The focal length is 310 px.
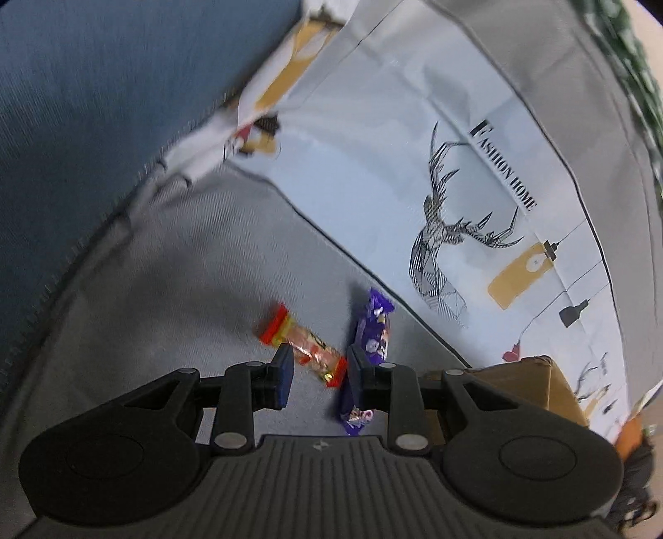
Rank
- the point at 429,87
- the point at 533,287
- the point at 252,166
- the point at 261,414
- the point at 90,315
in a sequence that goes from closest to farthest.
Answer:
the point at 90,315 < the point at 261,414 < the point at 252,166 < the point at 429,87 < the point at 533,287

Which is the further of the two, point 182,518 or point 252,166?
point 252,166

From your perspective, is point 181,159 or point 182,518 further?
point 181,159

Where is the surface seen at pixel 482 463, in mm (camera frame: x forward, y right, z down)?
(49, 33, 38)

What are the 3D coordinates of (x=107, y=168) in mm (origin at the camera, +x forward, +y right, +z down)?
(108, -97, -49)

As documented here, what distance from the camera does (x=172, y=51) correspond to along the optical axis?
93 millimetres

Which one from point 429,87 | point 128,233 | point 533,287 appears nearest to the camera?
point 128,233

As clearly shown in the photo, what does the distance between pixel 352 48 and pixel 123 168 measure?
25.7 centimetres

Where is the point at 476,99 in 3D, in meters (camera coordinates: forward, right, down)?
(0.268, 0.168, -0.196)

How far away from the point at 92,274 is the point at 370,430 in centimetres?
23.6

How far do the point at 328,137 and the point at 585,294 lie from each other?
0.49 meters

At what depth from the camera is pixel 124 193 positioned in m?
0.14

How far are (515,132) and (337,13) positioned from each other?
0.24 meters

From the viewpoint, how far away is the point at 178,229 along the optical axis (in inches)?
7.49

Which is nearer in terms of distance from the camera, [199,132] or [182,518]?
[182,518]

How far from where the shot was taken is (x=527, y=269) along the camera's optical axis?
0.38 meters

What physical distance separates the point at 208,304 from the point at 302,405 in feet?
0.31

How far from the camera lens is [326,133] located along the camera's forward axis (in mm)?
296

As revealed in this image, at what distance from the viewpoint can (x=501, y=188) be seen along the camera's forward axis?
323mm

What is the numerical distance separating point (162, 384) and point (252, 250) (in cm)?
14.6

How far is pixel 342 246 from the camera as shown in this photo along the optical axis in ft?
0.89

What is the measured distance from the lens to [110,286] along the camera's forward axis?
0.15m

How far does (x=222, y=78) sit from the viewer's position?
0.16 meters
